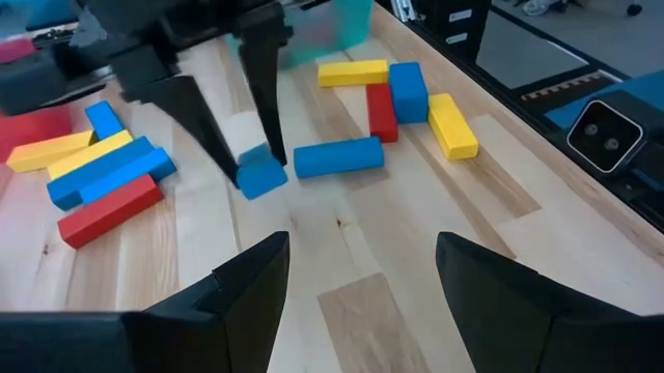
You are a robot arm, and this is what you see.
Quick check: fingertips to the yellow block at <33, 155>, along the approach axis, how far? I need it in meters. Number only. 0.214
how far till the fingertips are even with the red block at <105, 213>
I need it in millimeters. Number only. 143
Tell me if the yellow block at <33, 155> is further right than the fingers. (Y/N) N
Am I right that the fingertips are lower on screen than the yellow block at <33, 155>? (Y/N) Y
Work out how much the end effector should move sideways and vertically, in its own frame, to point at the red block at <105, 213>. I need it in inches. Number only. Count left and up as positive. +7.6, -2.1
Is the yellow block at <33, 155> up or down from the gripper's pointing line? down
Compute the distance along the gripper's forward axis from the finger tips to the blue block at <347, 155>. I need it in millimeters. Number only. 176
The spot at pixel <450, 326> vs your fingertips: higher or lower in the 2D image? lower
